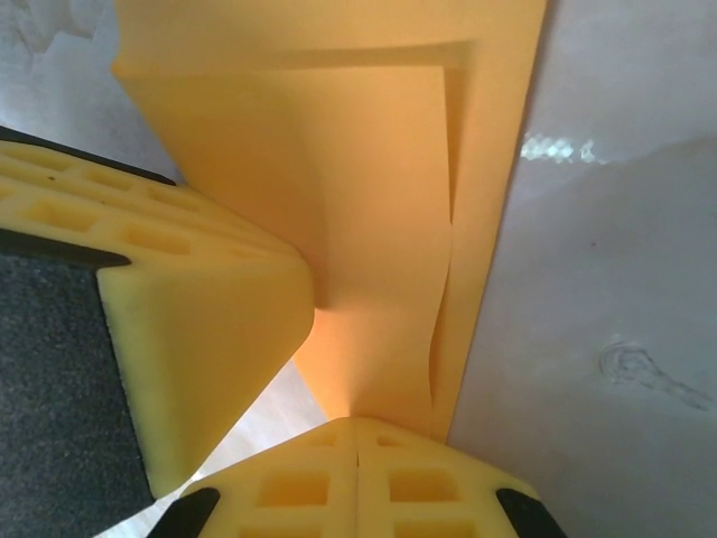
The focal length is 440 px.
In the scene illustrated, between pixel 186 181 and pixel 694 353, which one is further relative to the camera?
pixel 186 181

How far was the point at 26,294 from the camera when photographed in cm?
4.3

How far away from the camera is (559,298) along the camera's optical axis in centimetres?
6.4

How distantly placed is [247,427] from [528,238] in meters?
0.087

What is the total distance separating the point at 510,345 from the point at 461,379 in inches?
0.44

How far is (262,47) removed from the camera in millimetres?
78

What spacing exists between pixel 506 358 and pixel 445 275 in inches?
0.65

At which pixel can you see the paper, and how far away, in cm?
(381,202), 7.4 cm

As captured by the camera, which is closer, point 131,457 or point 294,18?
point 131,457

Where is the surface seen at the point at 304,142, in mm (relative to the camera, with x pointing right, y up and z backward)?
(-10, 23, -79)

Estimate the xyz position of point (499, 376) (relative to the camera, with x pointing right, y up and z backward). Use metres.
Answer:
(0.023, -0.017, -0.072)

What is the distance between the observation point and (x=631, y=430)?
0.205 ft

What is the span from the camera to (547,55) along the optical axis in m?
0.056

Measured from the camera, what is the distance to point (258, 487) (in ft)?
0.213

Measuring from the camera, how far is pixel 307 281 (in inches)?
3.26

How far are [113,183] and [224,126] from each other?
0.94 inches

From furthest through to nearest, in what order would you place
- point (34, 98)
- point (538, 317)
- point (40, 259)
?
point (34, 98), point (538, 317), point (40, 259)

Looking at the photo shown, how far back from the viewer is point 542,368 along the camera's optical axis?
0.221 ft
